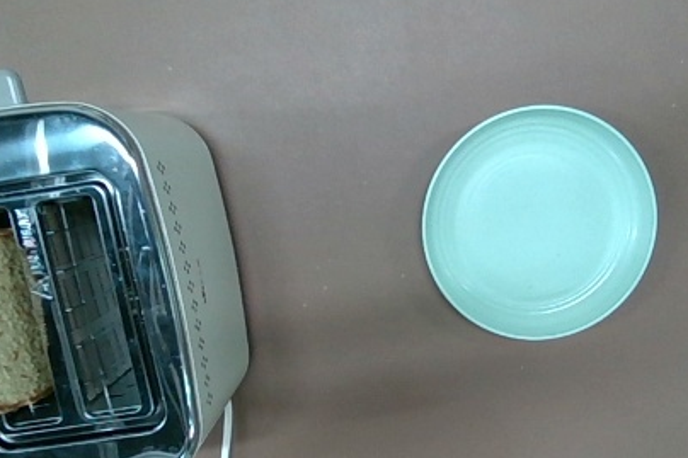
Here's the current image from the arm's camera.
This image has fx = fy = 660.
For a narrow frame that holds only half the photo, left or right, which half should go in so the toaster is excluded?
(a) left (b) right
b
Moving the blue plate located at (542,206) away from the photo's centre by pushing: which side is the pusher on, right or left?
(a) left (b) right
a
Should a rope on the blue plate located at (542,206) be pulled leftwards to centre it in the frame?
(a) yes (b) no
a
